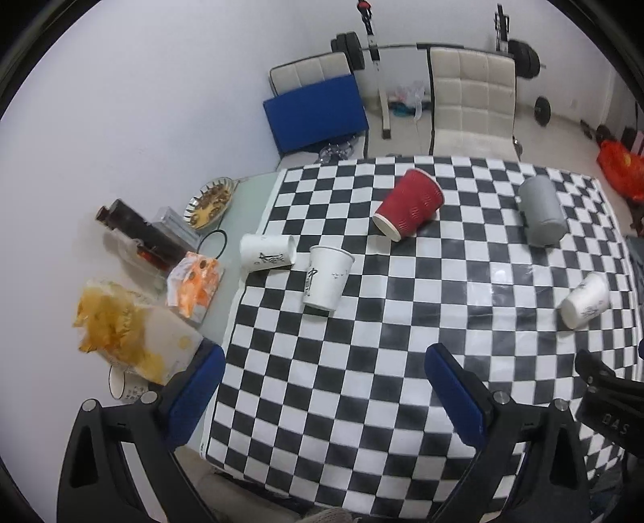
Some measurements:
**Let me check the distance from the dark bottle located at column 137, row 229 to the plate located at column 209, row 203.**
10.8 inches.

**Distance from camera: which is greater, pixel column 252, row 340 or the plate located at column 209, row 203?**
The plate located at column 209, row 203.

**Please determine how far apart the checkered tablecloth located at column 362, row 382 and the red cup located at column 411, row 209 are.**
11.1 inches.

**Guess how far the red cup located at column 411, row 209 is from the lens.**
14.8 inches.

**For this image, is the checkered tablecloth located at column 362, row 382 less than 6.5 inches away from the camera? Yes or no?**
No.

**What's the depth of the dark bottle located at column 137, row 229 in this frame?**
15.6 inches.

